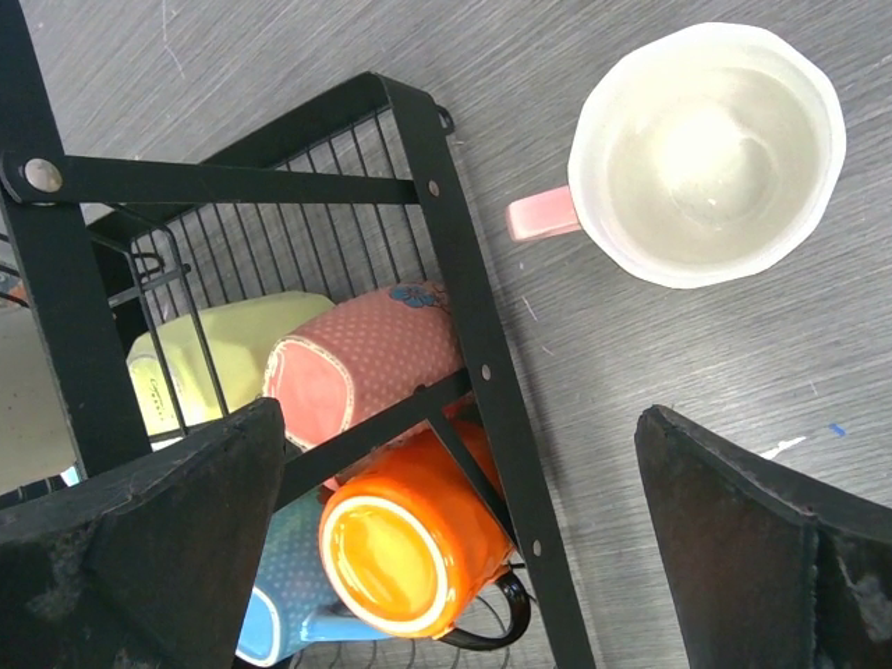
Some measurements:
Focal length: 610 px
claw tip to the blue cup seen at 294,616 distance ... 21.1 centimetres
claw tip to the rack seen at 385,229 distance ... 25.0 centimetres
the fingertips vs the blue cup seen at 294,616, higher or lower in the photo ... higher
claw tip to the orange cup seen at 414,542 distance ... 14.5 centimetres
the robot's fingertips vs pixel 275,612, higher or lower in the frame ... higher
